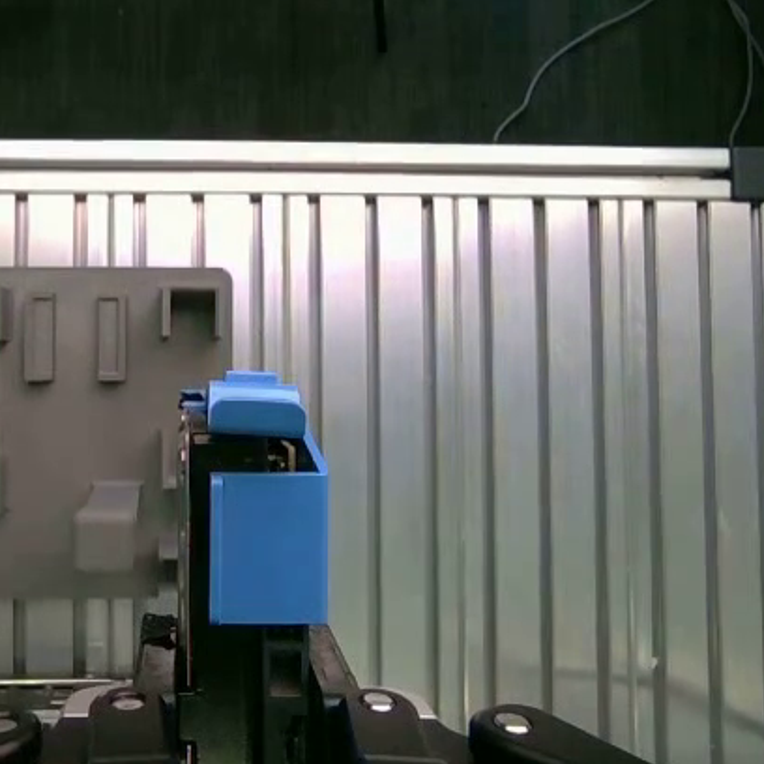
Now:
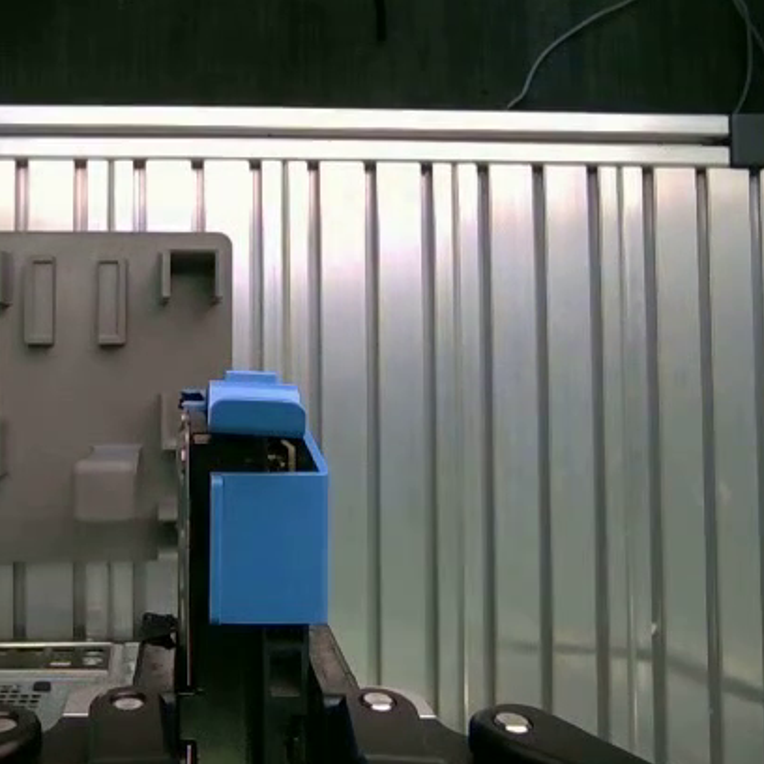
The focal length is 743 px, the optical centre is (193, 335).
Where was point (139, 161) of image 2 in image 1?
[139, 196]
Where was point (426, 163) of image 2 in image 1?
[426, 197]
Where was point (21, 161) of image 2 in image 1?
[20, 196]
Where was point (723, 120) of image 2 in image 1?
[724, 154]
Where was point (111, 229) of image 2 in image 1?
[111, 265]
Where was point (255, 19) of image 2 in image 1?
[255, 32]
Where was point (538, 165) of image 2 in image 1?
[539, 199]
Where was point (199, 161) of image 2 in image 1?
[199, 196]
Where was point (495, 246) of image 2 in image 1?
[496, 279]
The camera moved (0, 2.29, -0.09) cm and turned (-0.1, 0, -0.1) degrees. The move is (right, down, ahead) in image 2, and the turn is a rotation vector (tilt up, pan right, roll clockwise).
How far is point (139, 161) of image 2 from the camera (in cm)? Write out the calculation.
In image 1: (139, 196)
Lens distortion: small
Corrected for the turn = (139, 196) rotated by (0.1, 0, 0.1) degrees = (139, 195)
Shift in y = 195 - 161 = 34 px
Pixels from centre = 195 - 335 = -140 px
Depth = (focal length * move down - pixels from centre * move ahead) / shift = (743 * 2.29 - (-140) * (-0.09)) / 34 = (1701.47 - 12.6) / 34 = 1688.87 / 34 = 49.7 cm
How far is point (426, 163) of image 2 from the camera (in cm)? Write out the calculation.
In image 1: (426, 197)
Lens distortion: small
Corrected for the turn = (426, 197) rotated by (0.1, 0, 0.1) degrees = (426, 196)
Shift in y = 196 - 163 = 33 px
Pixels from centre = 196 - 335 = -139 px
Depth = (focal length * move down - pixels from centre * move ahead) / shift = (743 * 2.29 - (-139) * (-0.09)) / 33 = (1701.47 - 12.51) / 33 = 1688.96 / 33 = 51.2 cm
